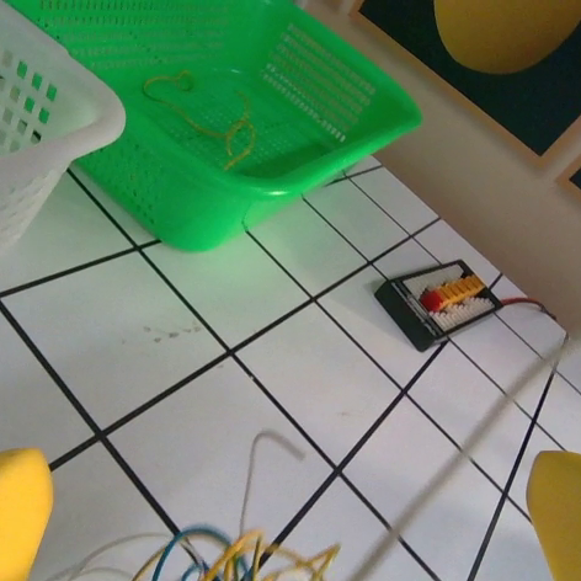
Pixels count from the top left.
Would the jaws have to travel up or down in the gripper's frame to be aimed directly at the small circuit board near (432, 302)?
It's down.
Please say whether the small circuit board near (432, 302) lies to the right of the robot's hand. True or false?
true
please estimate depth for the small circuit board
It's 42.9 centimeters away.
